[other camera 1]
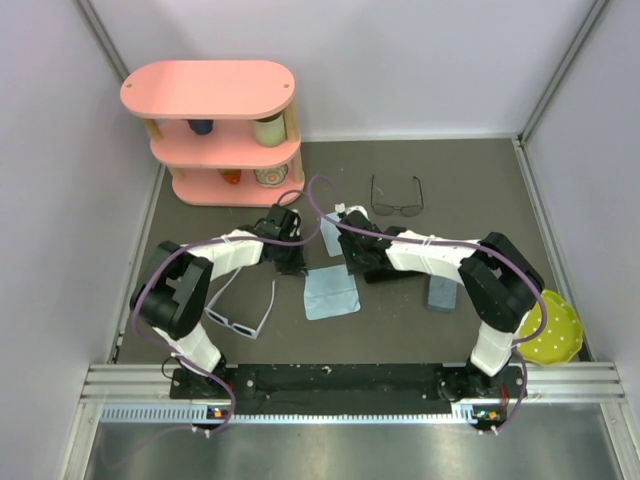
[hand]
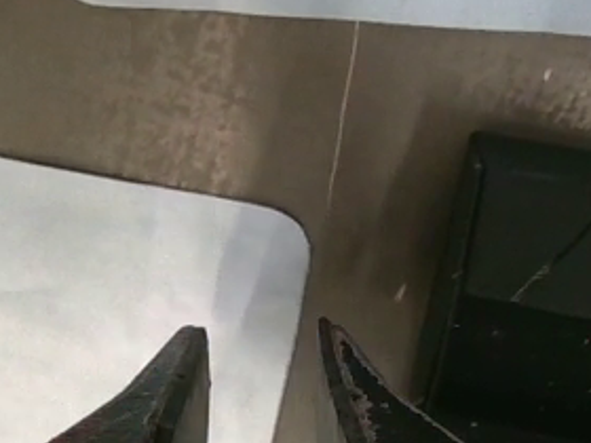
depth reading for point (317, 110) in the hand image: 15 cm
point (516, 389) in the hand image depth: 16 cm
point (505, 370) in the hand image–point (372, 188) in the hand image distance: 4 cm
